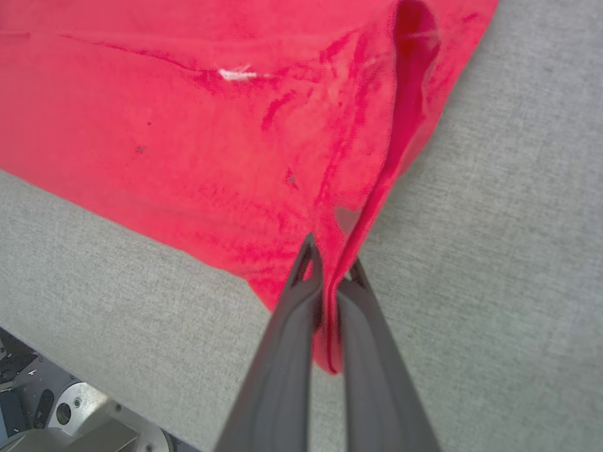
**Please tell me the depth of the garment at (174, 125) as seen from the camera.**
The depth is 15.7 cm.

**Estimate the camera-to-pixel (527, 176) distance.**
Somewhere near 12.1 cm.

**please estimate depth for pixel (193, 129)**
Maybe 15.4 cm.

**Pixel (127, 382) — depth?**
Around 17.2 cm.

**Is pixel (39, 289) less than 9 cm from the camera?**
no

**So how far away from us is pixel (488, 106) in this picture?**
Roughly 12.6 cm from the viewpoint.

